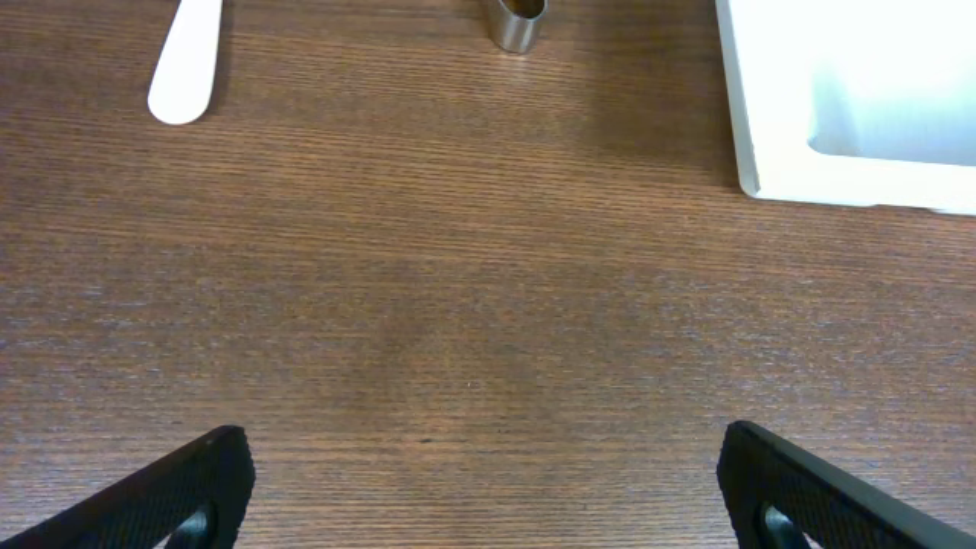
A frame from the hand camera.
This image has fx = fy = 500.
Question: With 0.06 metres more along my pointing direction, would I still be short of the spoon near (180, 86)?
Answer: Yes.

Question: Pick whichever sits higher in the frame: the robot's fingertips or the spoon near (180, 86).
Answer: The spoon near (180, 86).

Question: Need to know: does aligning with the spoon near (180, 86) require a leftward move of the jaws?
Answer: Yes.

